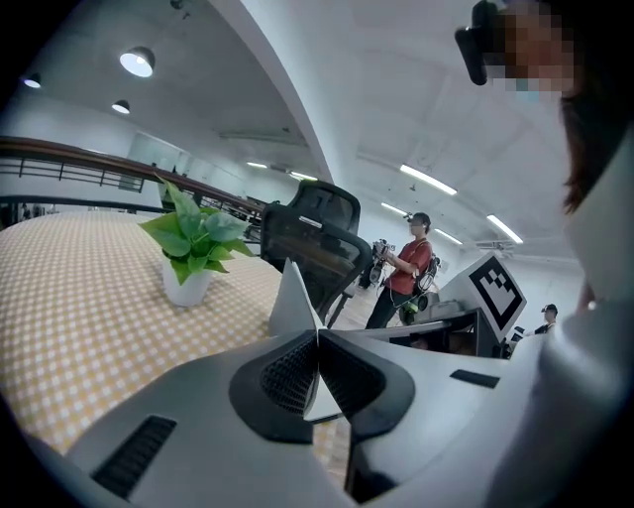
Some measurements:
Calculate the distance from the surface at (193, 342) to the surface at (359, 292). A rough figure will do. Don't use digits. three hundred eighty-five centimetres
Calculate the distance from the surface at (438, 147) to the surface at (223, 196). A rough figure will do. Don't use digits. three hundred sixty-three centimetres
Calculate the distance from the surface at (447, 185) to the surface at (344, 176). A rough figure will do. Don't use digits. two hundred thirty-five centimetres
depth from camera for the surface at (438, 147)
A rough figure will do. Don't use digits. two hundred three centimetres
